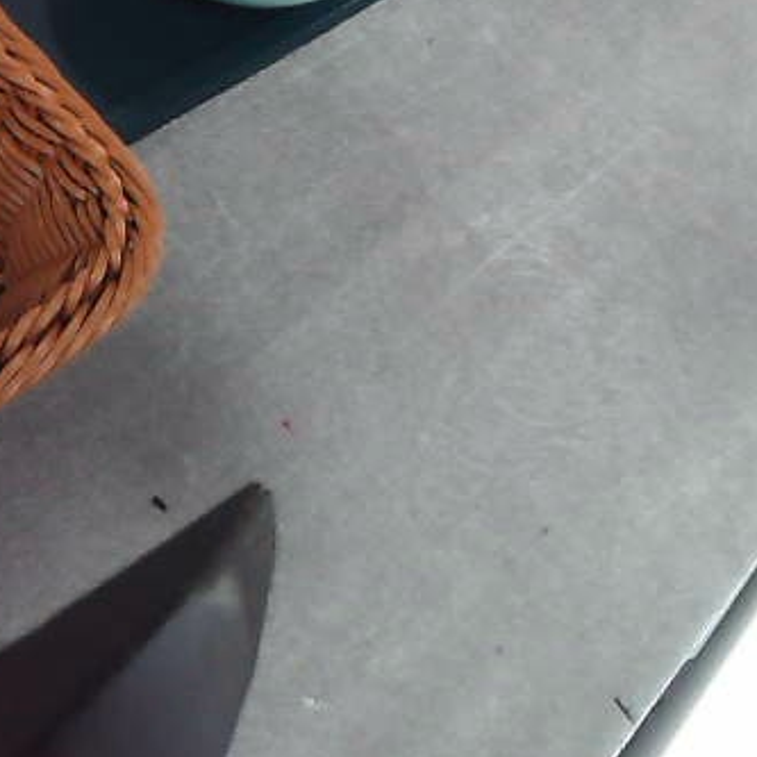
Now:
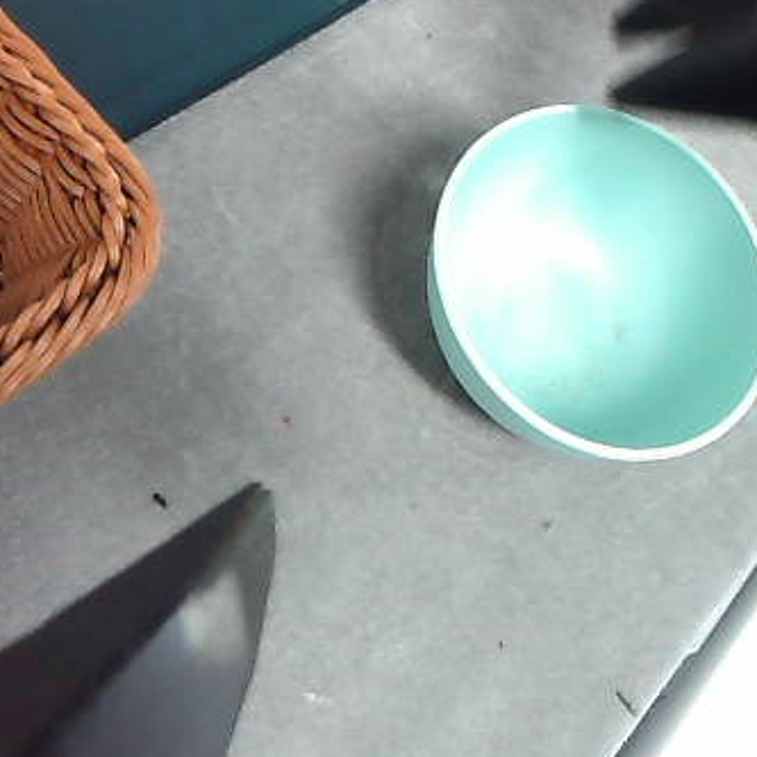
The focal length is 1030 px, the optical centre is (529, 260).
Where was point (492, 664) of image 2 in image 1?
[490, 670]
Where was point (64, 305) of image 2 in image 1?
[65, 309]
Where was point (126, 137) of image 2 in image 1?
[128, 140]
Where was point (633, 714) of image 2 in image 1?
[631, 720]
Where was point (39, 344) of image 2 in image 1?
[40, 348]
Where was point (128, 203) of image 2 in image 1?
[130, 206]
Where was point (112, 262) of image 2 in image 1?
[113, 266]
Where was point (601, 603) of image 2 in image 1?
[600, 609]
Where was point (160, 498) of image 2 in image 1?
[159, 502]
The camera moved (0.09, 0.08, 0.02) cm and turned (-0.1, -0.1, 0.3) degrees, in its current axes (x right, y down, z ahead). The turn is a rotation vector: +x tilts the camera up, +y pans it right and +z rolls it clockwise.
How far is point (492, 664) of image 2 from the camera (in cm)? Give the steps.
Match in image 1: (490, 670)
Lens distortion: small
Without the rotation = (490, 670) rotated by (0.1, 0.1, -0.3) degrees = (494, 668)
Shift in y = 668 - 664 = 4 px, too small to triangulate
Depth by eye: about 32.1 cm
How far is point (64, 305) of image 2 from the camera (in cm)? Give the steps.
Match in image 1: (65, 309)
Lens distortion: small
Without the rotation = (65, 309) rotated by (0.1, 0.1, -0.3) degrees = (67, 310)
Shift in y = 310 - 305 = 5 px, too small to triangulate
Depth by eye: about 25.2 cm
